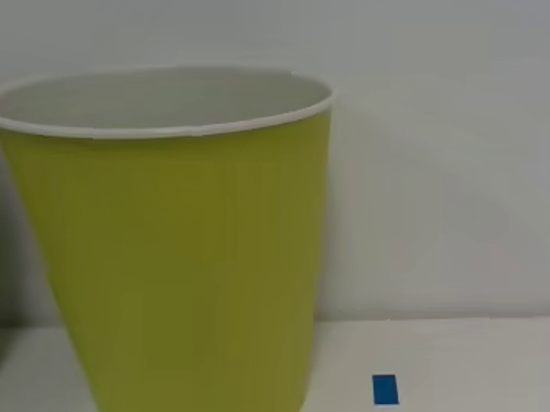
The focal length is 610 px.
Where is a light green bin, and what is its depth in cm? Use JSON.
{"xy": [189, 273], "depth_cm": 33.7}
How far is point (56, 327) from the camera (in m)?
0.551
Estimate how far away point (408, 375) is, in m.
0.500
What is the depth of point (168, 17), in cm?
44.0
